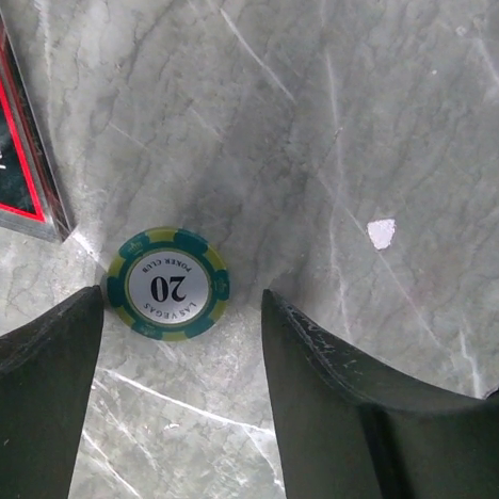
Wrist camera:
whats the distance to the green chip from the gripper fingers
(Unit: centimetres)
about 0.8 cm

